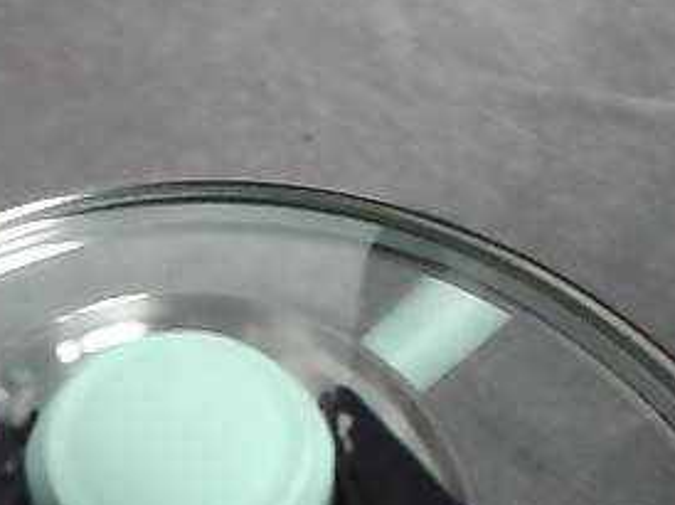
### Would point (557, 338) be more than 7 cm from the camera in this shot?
Yes.

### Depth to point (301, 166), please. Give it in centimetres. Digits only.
59.9

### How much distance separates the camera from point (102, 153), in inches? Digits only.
23.2

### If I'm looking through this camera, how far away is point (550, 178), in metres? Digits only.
0.612

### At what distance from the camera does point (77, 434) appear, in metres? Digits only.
0.103

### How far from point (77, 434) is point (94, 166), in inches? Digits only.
19.4

